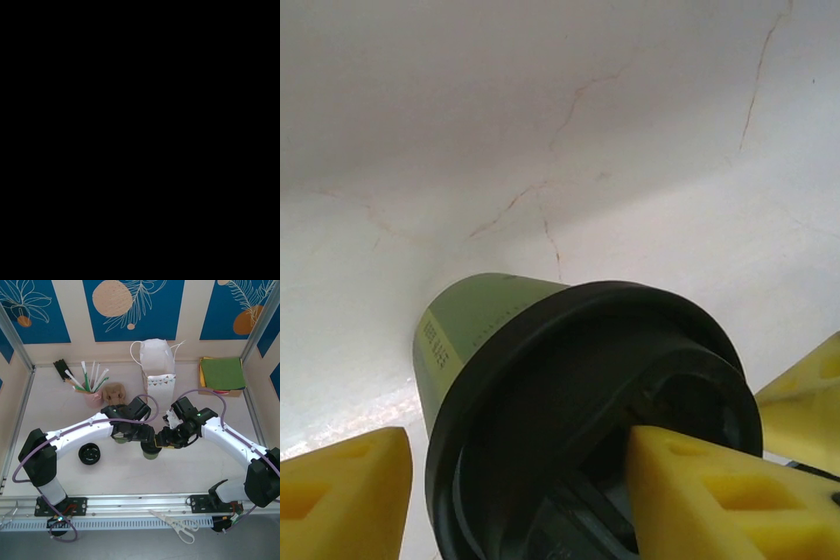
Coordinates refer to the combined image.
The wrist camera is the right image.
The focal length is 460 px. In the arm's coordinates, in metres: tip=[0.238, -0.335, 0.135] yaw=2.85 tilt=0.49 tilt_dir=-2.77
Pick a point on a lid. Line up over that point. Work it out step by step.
Lid: pixel (580, 396)
Going straight down, the gripper lands at: (518, 450)
Error right in the image ≈ 0.010 m
Error up in the image ≈ 0.012 m
Image right, in the arm's axes = (cos(yaw), sin(yaw)) = (cos(2.85), sin(2.85)) = (-0.958, 0.287)
Image up, in the arm's axes = (-sin(yaw), cos(yaw)) = (-0.287, -0.958)
Move = error right × image right + error up × image up = 0.010 × (-0.958, 0.287) + 0.012 × (-0.287, -0.958) = (-0.013, -0.009) m
New position = tip + move = (0.238, -0.335) + (-0.013, -0.009) = (0.225, -0.344) m
Distance to move = √((-0.013)² + (-0.009)²) = 0.016 m
Already lined up (within 0.02 m)? 0.016 < 0.02, so yes
